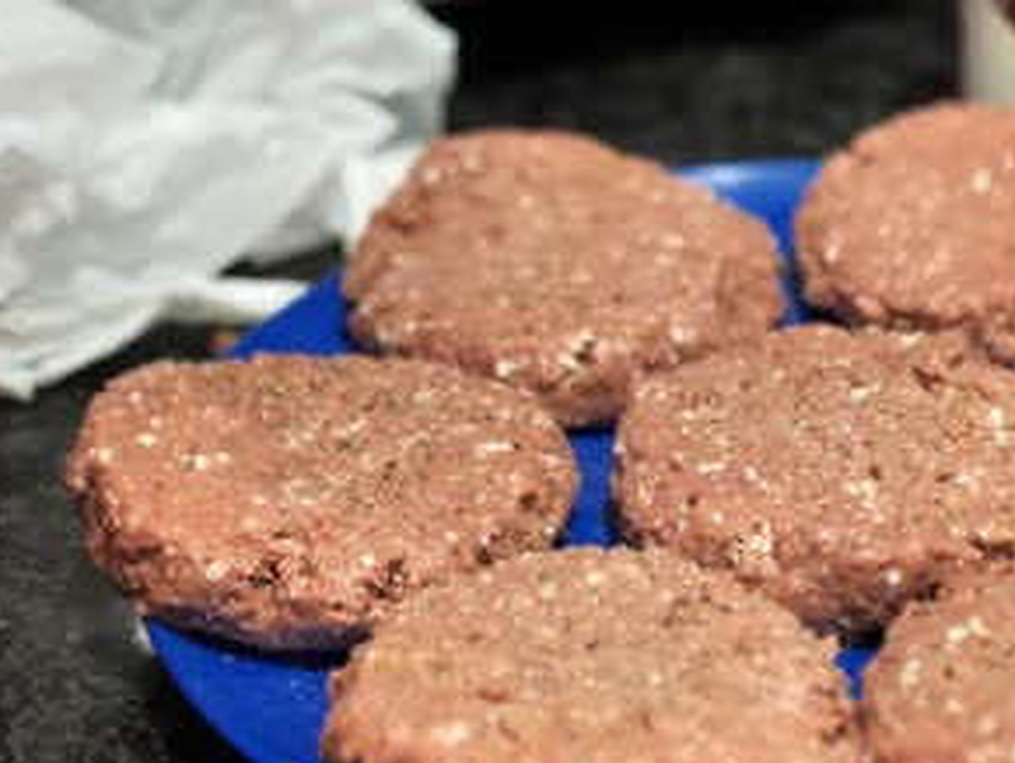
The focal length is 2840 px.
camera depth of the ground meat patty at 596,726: 52.8 cm
